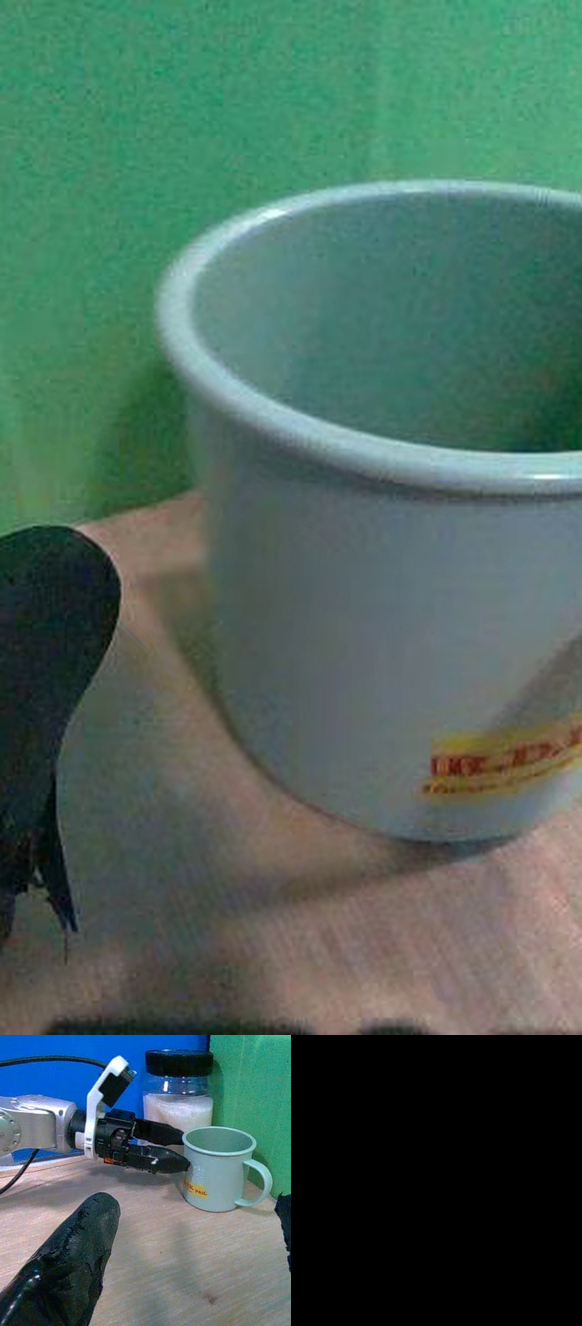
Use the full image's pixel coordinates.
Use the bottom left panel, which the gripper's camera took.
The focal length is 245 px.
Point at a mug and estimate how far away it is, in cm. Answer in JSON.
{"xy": [221, 1171], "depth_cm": 26.0}
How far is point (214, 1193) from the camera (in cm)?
27.5
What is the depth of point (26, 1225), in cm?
27.1
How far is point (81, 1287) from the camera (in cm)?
6.7
